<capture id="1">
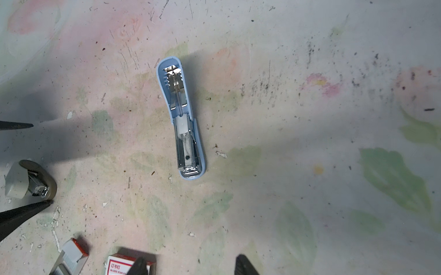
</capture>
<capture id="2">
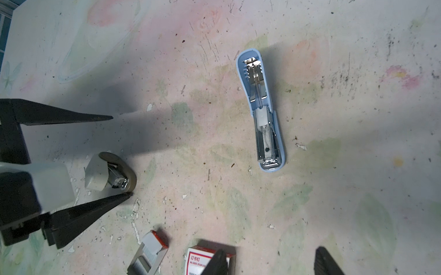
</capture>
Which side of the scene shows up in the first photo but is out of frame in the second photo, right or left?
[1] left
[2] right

[2]

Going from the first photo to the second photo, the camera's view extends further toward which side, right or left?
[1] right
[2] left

[2]

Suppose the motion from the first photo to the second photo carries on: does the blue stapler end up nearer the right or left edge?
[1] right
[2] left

[1]

